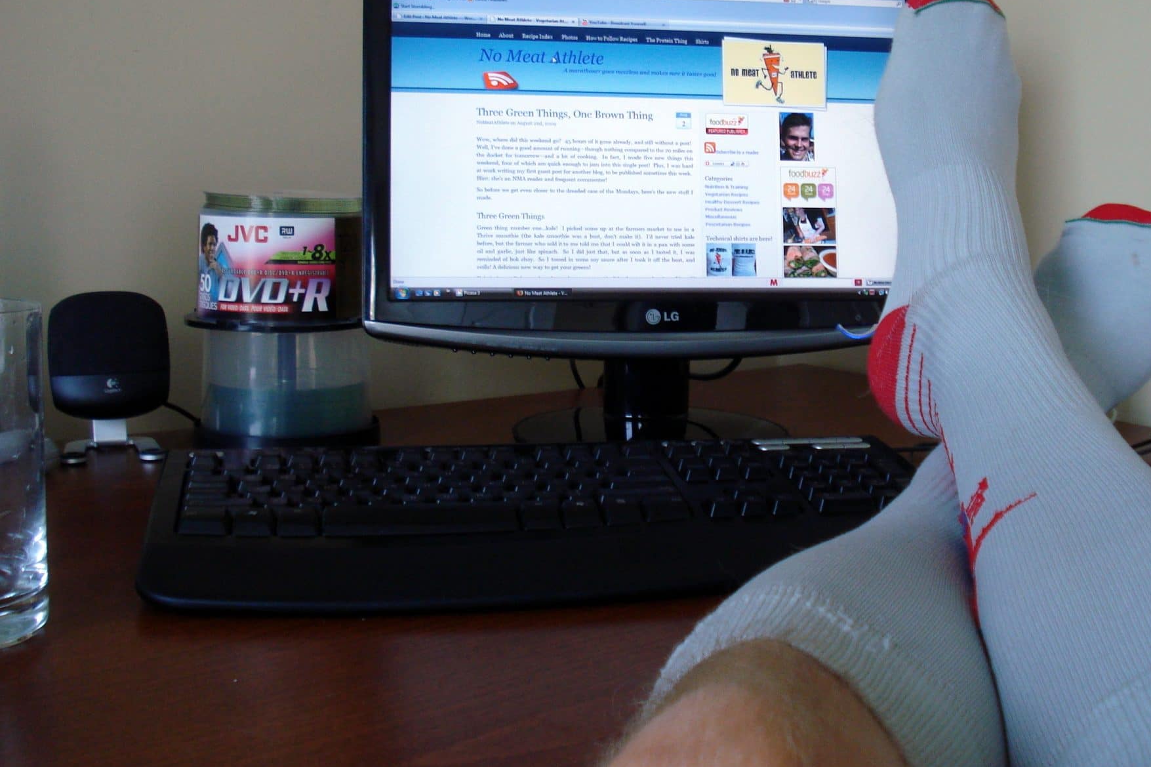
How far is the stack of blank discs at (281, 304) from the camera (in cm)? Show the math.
Edges: (280, 195), (280, 442)
Real size: about 20.1 cm
Size in the image = 442 - 195 = 247 px
Focal length: about 1000 px
Distance from the camera = focal length * real size / size in the image = 1000 * 20.1 / 247 = 81.4 cm
